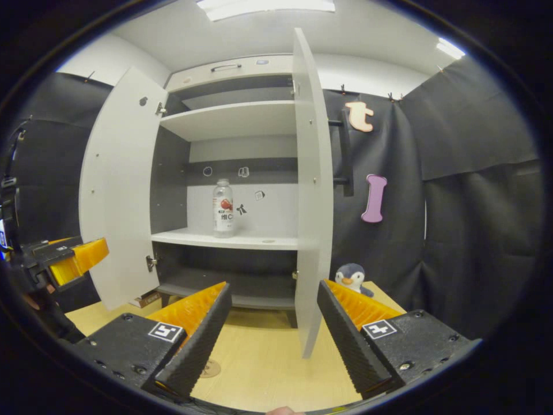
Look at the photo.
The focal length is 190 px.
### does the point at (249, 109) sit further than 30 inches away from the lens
Nope.

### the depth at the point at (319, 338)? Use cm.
42.3 centimetres.

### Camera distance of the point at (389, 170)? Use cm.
93.7 centimetres.

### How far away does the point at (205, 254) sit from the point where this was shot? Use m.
0.778 metres.

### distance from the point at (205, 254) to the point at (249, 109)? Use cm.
69.5 centimetres.

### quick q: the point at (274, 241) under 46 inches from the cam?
Yep.

